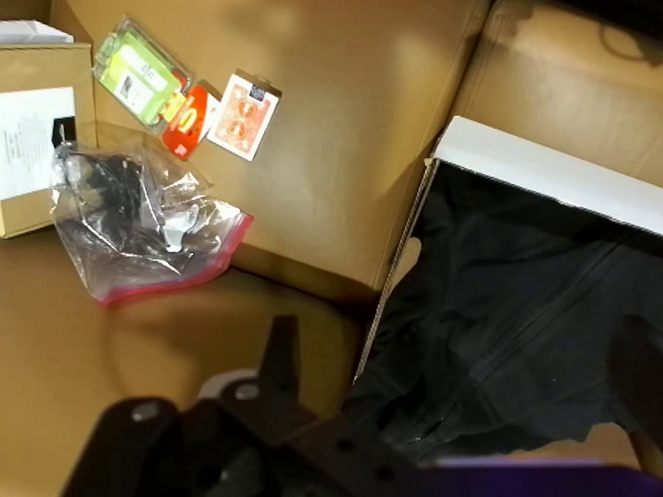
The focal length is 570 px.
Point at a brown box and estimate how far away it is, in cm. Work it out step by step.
Location: (29, 83)
Opposite edges: (23, 44), (37, 228)
Size in the image = sqrt((37 - 23)^2 + (228 - 44)^2) = 185 px
Physical size: about 24.3 cm
Distance from the camera = focal length * physical size / size in the image = 570 * 24.3 / 185 = 74.9 cm
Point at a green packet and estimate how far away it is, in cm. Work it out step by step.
Location: (137, 71)
Opposite edges: (104, 40), (170, 102)
Size in the image = sqrt((170 - 104)^2 + (102 - 40)^2) = 91 px
Physical size: about 11.7 cm
Distance from the camera = focal length * physical size / size in the image = 570 * 11.7 / 91 = 73.3 cm
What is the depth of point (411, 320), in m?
0.67
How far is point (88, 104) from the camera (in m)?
0.81
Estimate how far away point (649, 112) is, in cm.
74.9
